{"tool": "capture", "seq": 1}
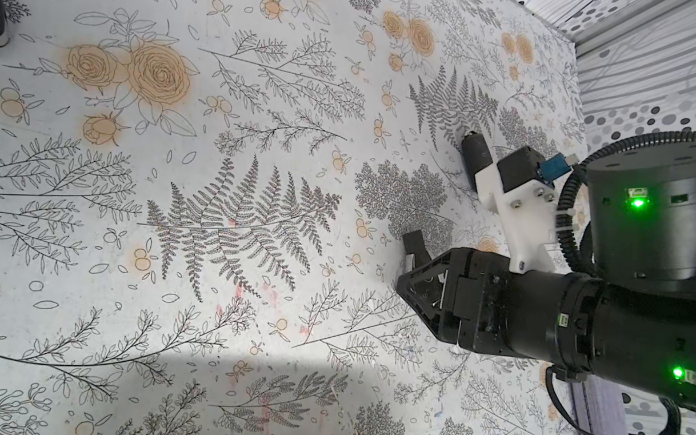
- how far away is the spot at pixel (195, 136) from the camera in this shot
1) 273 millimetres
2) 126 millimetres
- 1) 273 millimetres
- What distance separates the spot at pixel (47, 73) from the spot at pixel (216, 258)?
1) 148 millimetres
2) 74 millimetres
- 1) 148 millimetres
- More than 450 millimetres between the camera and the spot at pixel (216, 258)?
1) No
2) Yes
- 1) No
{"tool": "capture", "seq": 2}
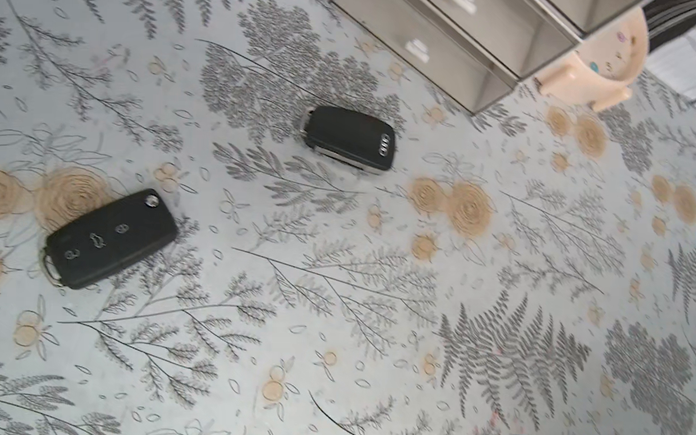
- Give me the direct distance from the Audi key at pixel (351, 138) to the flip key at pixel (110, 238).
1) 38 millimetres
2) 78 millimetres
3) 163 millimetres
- 3) 163 millimetres
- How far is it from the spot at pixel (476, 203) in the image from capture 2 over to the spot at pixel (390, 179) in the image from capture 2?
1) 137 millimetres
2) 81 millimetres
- 2) 81 millimetres
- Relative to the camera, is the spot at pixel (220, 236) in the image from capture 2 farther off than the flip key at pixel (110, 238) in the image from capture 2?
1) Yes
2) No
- 1) Yes
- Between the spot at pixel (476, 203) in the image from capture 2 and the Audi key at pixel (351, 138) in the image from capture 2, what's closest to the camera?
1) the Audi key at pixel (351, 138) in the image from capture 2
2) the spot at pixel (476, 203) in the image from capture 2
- 1) the Audi key at pixel (351, 138) in the image from capture 2
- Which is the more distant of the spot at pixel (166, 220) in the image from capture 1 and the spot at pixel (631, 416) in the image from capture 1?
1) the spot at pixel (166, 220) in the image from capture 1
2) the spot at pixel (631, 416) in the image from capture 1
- 2) the spot at pixel (631, 416) in the image from capture 1
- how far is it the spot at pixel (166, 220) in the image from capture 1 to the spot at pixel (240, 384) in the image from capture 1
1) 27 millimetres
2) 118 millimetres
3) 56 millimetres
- 2) 118 millimetres
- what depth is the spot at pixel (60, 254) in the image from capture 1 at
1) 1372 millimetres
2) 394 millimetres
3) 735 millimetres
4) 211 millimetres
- 4) 211 millimetres
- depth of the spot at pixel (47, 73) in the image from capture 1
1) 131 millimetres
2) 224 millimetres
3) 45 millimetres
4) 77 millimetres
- 2) 224 millimetres
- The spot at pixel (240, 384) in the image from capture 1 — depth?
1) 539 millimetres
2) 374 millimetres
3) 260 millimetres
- 3) 260 millimetres
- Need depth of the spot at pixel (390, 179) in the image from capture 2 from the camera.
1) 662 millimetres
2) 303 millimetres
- 2) 303 millimetres
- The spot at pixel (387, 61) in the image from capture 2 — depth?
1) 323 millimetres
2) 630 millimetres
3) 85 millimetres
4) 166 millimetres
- 1) 323 millimetres
